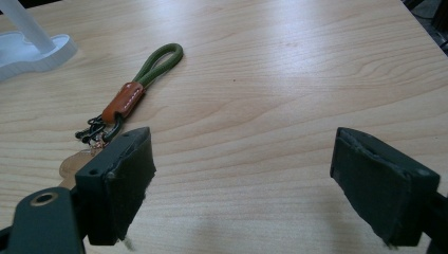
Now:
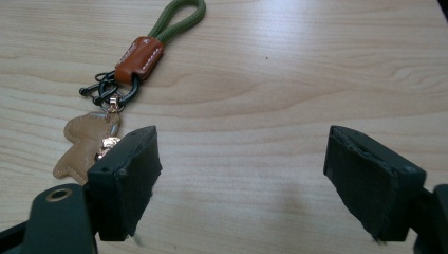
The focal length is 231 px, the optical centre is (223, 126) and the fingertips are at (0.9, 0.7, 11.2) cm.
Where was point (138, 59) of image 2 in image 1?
[121, 101]
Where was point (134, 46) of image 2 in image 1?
[120, 91]
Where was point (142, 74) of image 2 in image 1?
[123, 112]
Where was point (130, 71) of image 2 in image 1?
[113, 111]
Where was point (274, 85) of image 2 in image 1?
[240, 102]
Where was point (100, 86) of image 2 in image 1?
[91, 128]
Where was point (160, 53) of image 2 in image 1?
[140, 93]
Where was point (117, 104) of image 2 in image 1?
[102, 140]
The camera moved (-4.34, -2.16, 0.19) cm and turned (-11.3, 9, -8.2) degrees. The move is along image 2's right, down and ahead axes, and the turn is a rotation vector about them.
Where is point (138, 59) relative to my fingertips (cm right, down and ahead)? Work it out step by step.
Same point in image 1: (121, 101)
Lens distortion: small
With the camera's turn undone = (121, 101) rotated by (11.3, -9, 8.2) degrees = (76, 29)
Shift in x = 76 - 138 = -62 px
Pixels from centre = 76 - 223 = -147 px
Depth = (focal length · move right - pixels from centre · move ahead) / shift = (231 · (-4.34) - (-147) · 0.19) / (-62) = (-1002.54 - (-27.93)) / (-62) = -974.61 / (-62) = 15.7 cm
Right of the camera = (x - centre x) · depth / focal length = (138 - 223) · 15.7 / 231 = -5.8 cm
Down from the camera = (y - centre y) · depth / focal length = (59 - 126) · 15.7 / 231 = -4.6 cm
From the fingertips = (right, down, depth) - fingertips = (-5.8, -4.6, 15.7) - (0.9, 0.7, 11.2) = (-6.7, -5.3, 4.5) cm
Is that point where the fingertips would close? no
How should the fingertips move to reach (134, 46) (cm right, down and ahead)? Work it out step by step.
Same point in image 1: (120, 91)
Lens distortion: small
With the camera's turn undone = (120, 91) rotated by (11.3, -9, 8.2) degrees = (75, 17)
Shift in x = 75 - 134 = -59 px
Pixels from centre = 75 - 223 = -148 px
Depth = (focal length · move right - pixels from centre · move ahead) / shift = (231 · (-4.34) - (-148) · 0.19) / (-59) = (-1002.54 - (-28.12)) / (-59) = -974.42 / (-59) = 16.5 cm
Right of the camera = (x - centre x) · depth / focal length = (134 - 223) · 16.5 / 231 = -6.4 cm
Down from the camera = (y - centre y) · depth / focal length = (46 - 126) · 16.5 / 231 = -5.7 cm
From the fingertips = (right, down, depth) - fingertips = (-6.4, -5.7, 16.5) - (0.9, 0.7, 11.2) = (-7.3, -6.4, 5.3) cm
Is that point where the fingertips would close? no
